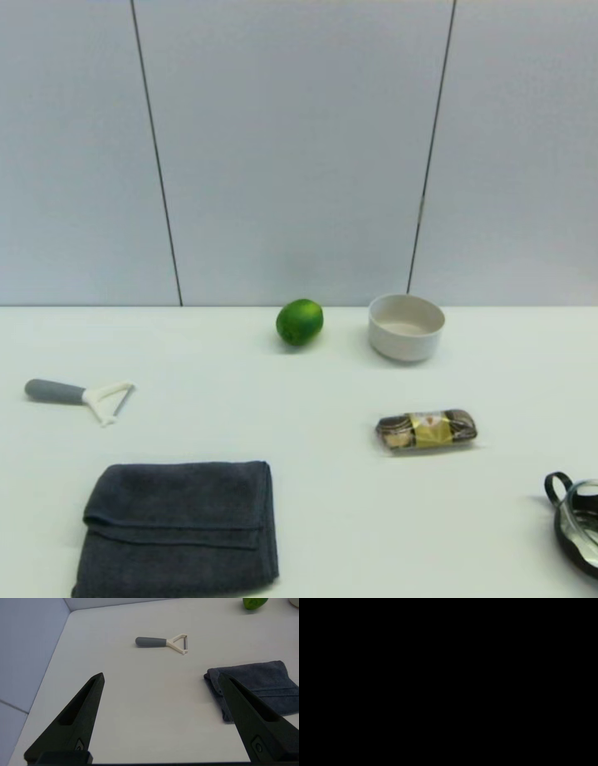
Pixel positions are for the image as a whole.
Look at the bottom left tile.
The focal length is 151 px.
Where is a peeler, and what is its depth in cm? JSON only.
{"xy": [162, 642], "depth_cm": 40.6}
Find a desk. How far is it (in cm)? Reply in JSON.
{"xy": [140, 703], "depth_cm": 33.4}
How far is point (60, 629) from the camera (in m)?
0.489
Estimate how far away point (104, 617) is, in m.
0.513
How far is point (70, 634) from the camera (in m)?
0.483
